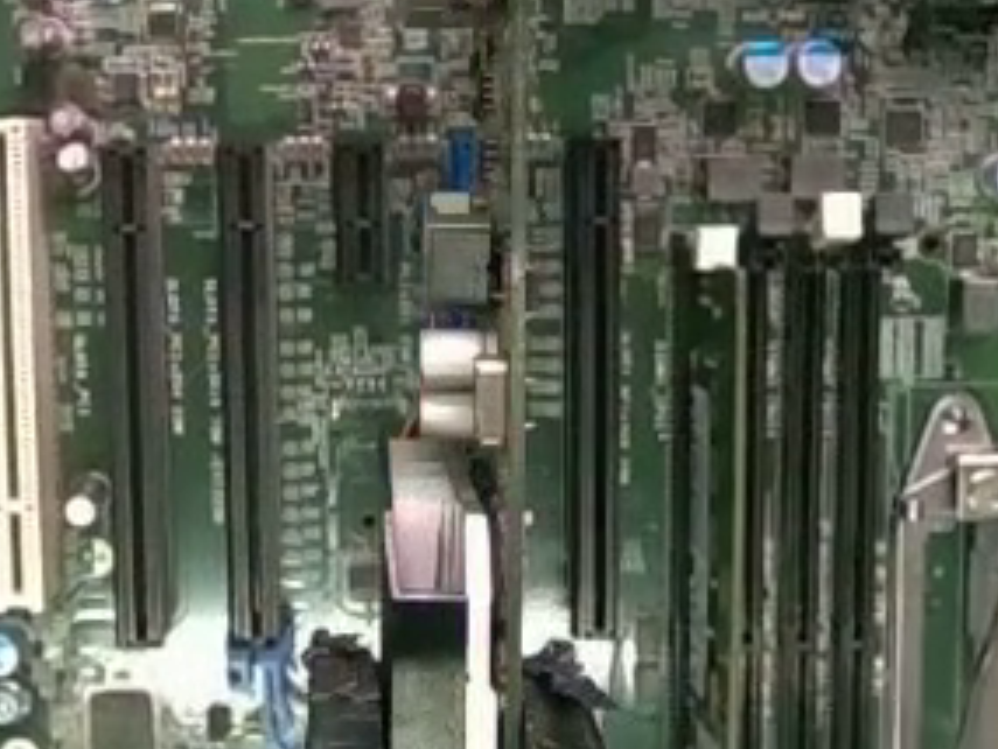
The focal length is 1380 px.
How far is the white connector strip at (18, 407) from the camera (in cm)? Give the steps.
Physical size ~ 8.4 cm
Endpoints: (7, 119), (26, 605)
Size in the image = sqrt((26 - 7)**2 + (605 - 119)**2) = 486 px
Depth = focal length * physical size / size in the image = 1380 * 8.4 / 486 = 23.9 cm
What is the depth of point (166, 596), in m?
0.250
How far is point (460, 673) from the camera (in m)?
0.130
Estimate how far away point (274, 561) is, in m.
0.251
